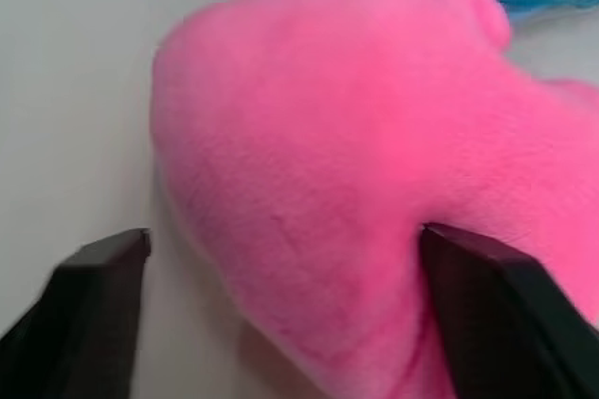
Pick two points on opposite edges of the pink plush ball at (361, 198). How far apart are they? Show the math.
Actual span ≈ 6.9 cm
Edge pixels: (248, 318), (502, 52)
Span in the image = √((502 - 248)² + (318 - 52)²) = 368 px
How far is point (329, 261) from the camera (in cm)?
8.7
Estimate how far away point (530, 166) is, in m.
0.10
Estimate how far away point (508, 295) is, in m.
0.07
